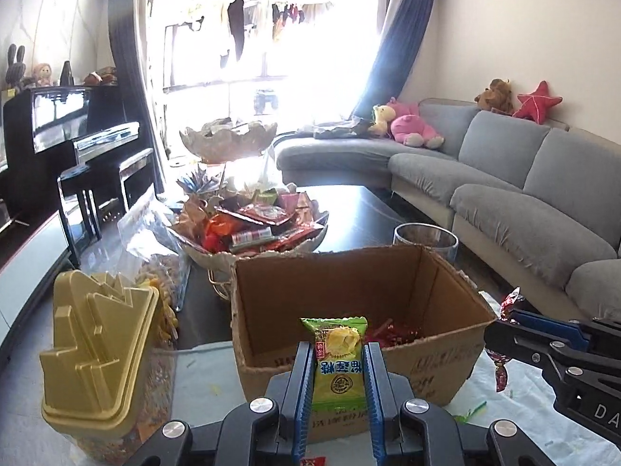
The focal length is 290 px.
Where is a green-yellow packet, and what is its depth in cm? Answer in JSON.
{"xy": [337, 390], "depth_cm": 10.6}
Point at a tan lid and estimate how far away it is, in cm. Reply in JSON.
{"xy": [102, 388], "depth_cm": 17.8}
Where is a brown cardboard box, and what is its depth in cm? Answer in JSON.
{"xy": [406, 285], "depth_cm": 37.7}
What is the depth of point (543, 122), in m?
1.331
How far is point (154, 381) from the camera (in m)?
0.264
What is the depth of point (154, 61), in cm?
237.3
